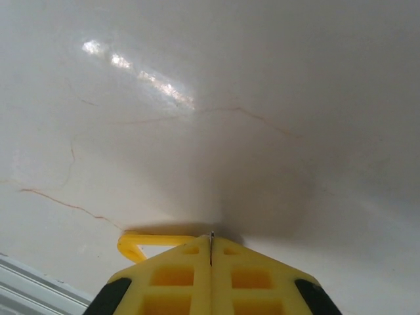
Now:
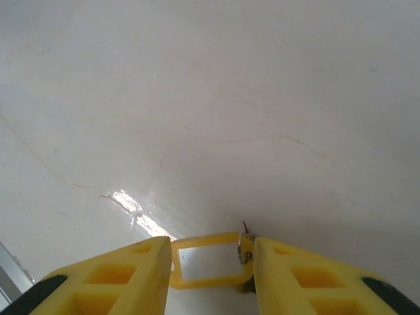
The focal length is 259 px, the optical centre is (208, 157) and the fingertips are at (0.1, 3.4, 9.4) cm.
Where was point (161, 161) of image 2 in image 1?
[71, 148]
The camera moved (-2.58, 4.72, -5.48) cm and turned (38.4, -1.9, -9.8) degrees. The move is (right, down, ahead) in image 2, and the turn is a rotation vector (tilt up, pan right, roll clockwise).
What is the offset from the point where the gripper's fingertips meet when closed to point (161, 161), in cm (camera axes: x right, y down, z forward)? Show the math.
Match in image 1: (71, 148)
Lens distortion: small
With the camera's turn undone = (71, 148) rotated by (-38.4, 1.9, 9.8) degrees = (44, 314)
Shift in y = 314 - 161 = 153 px
Pixels from centre = 314 - 157 = 157 px
Depth = (focal length * move down - pixels from centre * move ahead) / shift = (259 * 4.72 - 157 * (-5.48)) / 153 = (1222.48 - (-860.36)) / 153 = 2082.84 / 153 = 13.6 cm
Right of the camera = (x - centre x) * depth / focal length = (161 - 208) * 13.6 / 259 = -2.5 cm
Down from the camera = (y - centre y) * depth / focal length = (161 - 157) * 13.6 / 259 = 0.2 cm
Offset = (right, down, depth) - fingertips = (-2.5, 0.2, 13.6) - (0.1, 3.4, 9.4) = (-2.6, -3.2, 4.2) cm
Between the fingers? no
